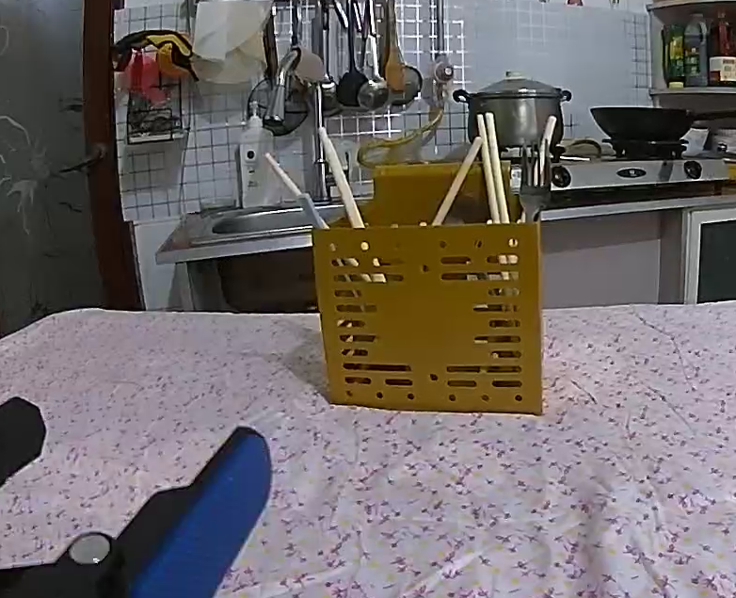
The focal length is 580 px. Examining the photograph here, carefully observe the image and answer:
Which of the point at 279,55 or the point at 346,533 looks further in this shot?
the point at 279,55

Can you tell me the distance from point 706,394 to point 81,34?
1.697 m

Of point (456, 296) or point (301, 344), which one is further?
point (301, 344)

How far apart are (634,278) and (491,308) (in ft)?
3.749

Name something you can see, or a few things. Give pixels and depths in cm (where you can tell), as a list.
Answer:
- wok (641, 122): 139.6 cm
- pink flowered cloth (599, 535): 24.1 cm
- fork (535, 196)

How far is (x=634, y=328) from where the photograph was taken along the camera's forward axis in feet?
1.573

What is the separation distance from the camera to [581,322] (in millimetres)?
513

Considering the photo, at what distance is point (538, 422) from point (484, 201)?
0.543 feet

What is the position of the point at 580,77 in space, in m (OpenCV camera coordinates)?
(0.675, -0.730, 1.711)

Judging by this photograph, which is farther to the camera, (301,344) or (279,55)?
(279,55)

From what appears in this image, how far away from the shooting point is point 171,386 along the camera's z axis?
46.0 cm

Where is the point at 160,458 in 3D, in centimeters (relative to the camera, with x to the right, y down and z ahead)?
(-14.2, 10.5, 36.1)

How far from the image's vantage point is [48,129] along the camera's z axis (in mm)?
1443

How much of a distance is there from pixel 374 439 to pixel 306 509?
7.9 centimetres

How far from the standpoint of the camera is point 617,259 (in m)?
1.313

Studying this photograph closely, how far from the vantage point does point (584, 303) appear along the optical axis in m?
1.329

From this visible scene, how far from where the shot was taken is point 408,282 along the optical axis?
37.5 cm

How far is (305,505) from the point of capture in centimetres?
30.1
